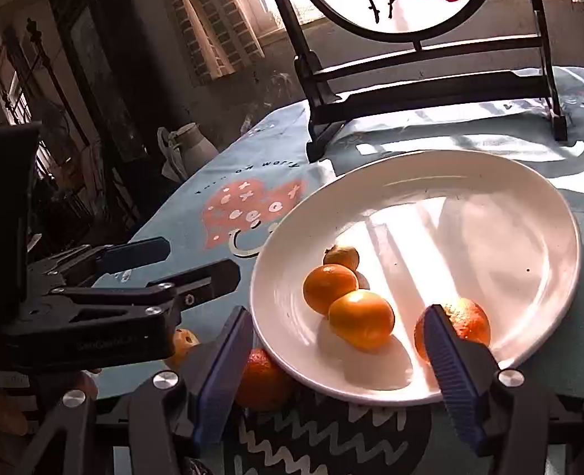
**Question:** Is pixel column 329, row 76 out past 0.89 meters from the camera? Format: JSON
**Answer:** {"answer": false}

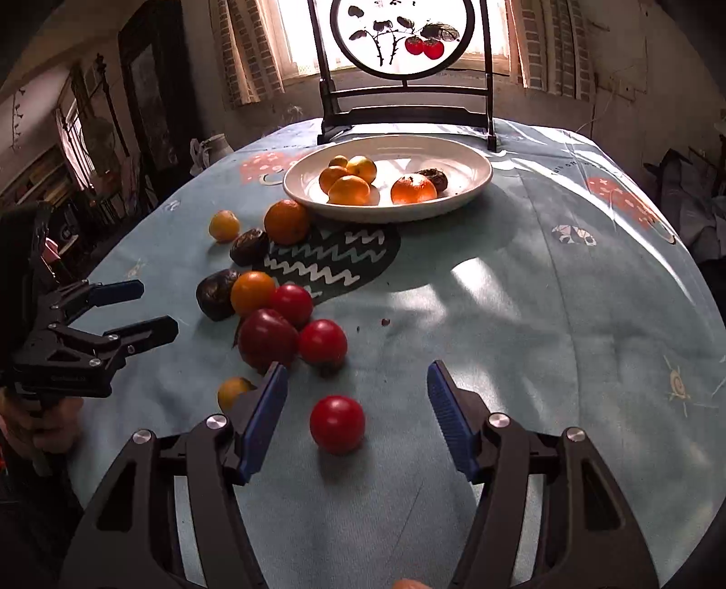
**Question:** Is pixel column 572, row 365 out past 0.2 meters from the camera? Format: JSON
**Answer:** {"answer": false}

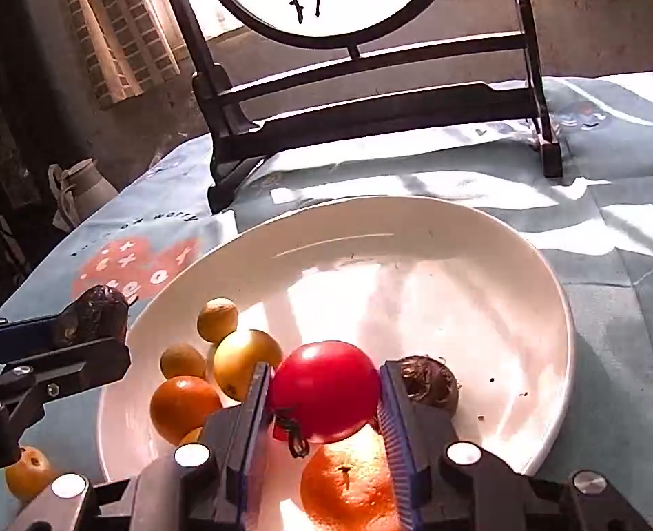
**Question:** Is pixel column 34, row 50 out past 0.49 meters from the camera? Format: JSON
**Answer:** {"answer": true}

